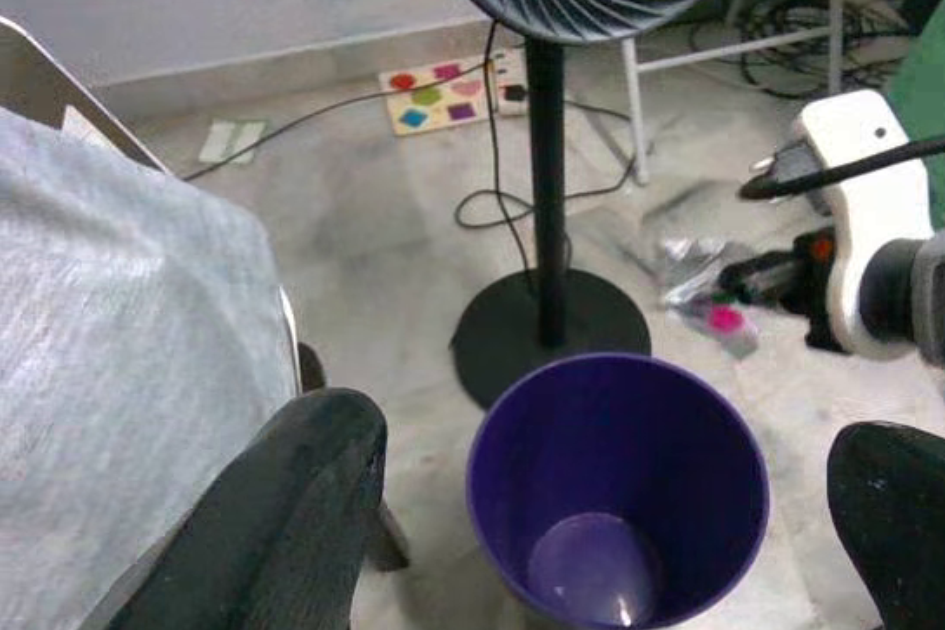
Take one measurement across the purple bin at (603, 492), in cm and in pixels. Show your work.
Physical size ≈ 26.7 cm
Edge pixels: (468, 492), (768, 492)
Size in the image = 768 - 468 = 300 px
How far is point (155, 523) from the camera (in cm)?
20.5
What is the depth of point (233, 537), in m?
0.063
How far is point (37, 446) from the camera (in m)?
0.183
